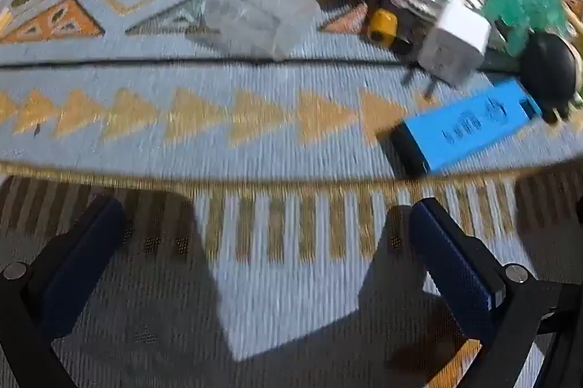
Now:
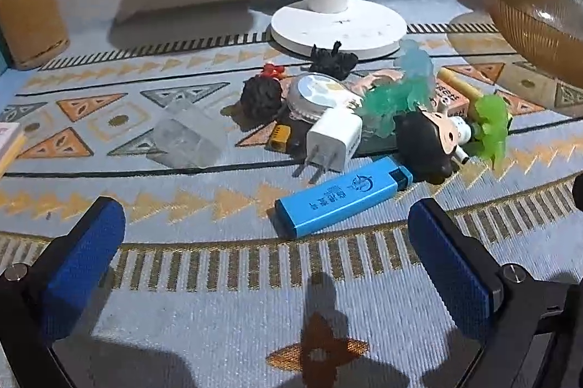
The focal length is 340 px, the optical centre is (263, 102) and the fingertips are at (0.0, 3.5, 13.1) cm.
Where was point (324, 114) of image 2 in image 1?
[444, 9]
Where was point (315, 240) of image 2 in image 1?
[443, 185]
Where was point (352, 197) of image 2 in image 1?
[488, 129]
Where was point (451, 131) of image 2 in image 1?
[580, 67]
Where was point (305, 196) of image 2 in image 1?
[435, 120]
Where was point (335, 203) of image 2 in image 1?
[471, 134]
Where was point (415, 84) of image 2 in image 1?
out of view
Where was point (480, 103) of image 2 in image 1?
out of view
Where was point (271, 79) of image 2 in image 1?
out of view
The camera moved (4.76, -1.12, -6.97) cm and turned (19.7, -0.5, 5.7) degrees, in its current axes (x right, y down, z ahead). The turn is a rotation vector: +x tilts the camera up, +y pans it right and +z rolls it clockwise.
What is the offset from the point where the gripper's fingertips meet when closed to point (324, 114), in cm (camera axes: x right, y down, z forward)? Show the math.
In image 1: (444, 9)
Lens distortion: too large to triangulate
Depth by eye ≈ 21.7 cm
Right of the camera = (x - centre x) × depth / focal length = (324 - 263) × 21.7 / 340 = 3.9 cm
Down from the camera = (y - centre y) × depth / focal length = (114 - 102) × 21.7 / 340 = 0.8 cm
From the fingertips = (right, down, depth) - fingertips = (3.9, 0.8, 21.7) - (0.0, 3.5, 13.1) = (3.9, -2.7, 8.6) cm
Would closing now pinch that exact spot? no
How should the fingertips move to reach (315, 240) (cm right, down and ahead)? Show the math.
In image 1: (443, 185)
Lens distortion: too large to triangulate
Depth by eye ≈ 17.0 cm
Right of the camera ≈ 2.8 cm
Down from the camera ≈ 7.4 cm
From the fingertips = (right, down, depth) - fingertips = (2.8, 7.4, 17.0) - (0.0, 3.5, 13.1) = (2.8, 3.9, 3.9) cm
Would closing now pinch that exact spot? no
